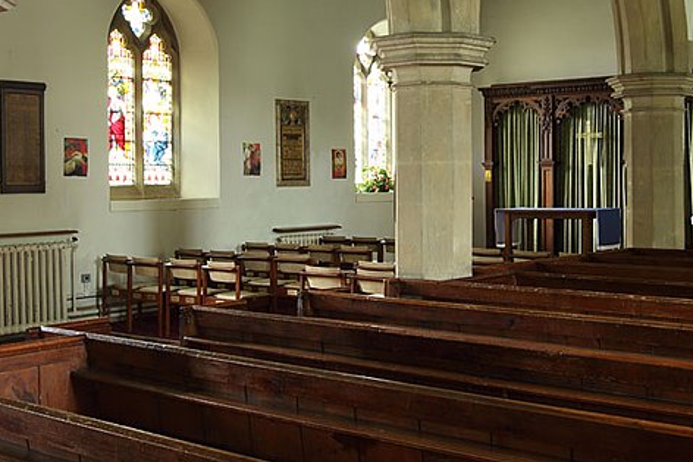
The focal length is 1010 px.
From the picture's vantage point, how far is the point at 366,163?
43.6 ft

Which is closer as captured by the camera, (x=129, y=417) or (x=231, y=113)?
(x=129, y=417)

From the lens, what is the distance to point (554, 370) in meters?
3.40

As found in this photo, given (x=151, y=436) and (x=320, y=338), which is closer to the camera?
(x=151, y=436)

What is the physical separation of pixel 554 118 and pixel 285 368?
10.2m

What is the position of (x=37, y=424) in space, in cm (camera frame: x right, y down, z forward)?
(-75, 47, 254)

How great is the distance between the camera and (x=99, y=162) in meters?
9.95

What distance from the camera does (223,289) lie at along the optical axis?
30.3ft

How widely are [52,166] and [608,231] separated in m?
5.87

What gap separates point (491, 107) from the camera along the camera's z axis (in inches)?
526

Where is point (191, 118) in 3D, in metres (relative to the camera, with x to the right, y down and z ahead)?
(-1.70, -1.24, 11.17)

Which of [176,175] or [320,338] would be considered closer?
[320,338]

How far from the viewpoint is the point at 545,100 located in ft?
42.0

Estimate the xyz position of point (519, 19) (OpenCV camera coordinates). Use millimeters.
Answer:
(2278, -2791, 13169)

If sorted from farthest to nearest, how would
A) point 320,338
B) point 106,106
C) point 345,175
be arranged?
point 345,175, point 106,106, point 320,338

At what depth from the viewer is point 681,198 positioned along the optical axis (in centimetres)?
796

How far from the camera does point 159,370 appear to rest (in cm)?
347

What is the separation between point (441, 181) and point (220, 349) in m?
2.33

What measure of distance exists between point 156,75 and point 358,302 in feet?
22.6

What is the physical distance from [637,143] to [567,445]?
586 centimetres

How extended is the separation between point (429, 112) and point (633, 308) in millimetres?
1832

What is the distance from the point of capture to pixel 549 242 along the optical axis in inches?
488

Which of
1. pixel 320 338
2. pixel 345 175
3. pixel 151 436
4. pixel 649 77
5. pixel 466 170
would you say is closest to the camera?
pixel 151 436
